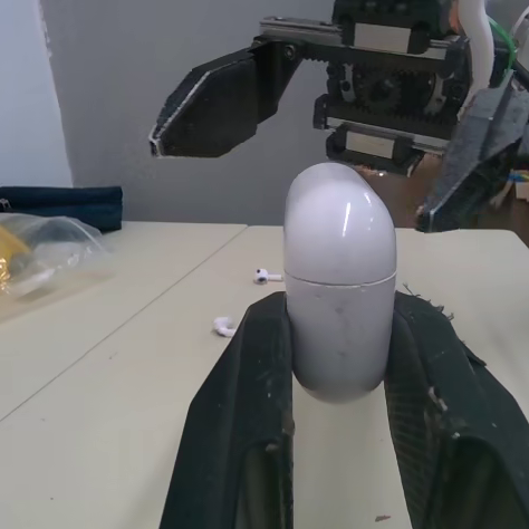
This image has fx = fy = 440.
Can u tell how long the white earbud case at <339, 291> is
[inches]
About 1.9 inches
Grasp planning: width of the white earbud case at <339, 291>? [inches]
About 0.8 inches
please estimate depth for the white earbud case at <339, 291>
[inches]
About 2.9 inches
